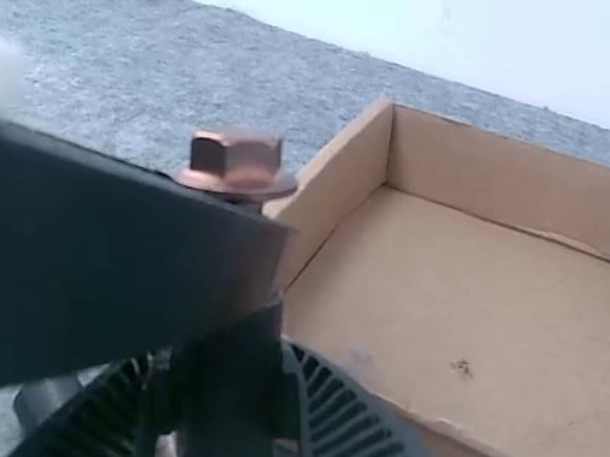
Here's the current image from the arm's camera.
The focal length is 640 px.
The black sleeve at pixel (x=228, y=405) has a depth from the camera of 11.7 cm.
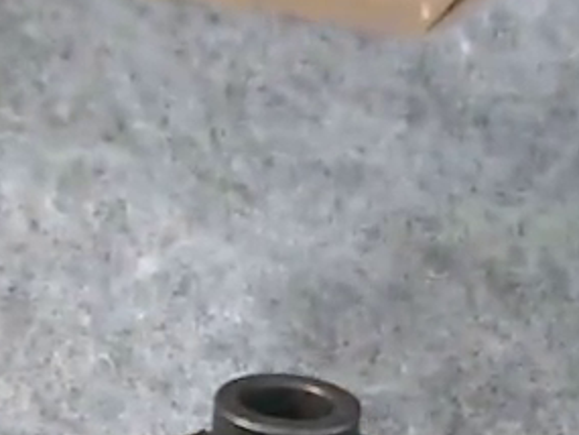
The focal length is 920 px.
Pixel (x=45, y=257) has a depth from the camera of 14.6 cm.
